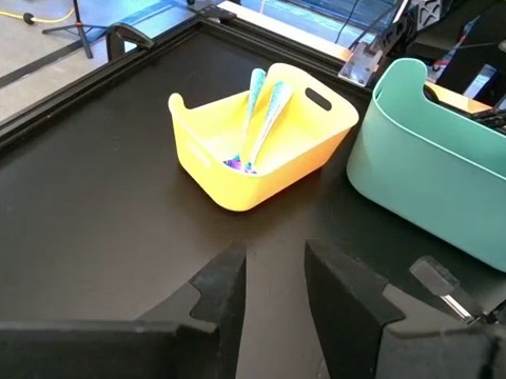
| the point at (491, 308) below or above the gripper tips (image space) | below |
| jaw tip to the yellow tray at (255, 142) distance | 33 centimeters |
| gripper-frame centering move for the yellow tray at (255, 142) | 1 centimeter to the right and 3 centimeters down |
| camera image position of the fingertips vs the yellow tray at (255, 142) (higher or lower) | lower |
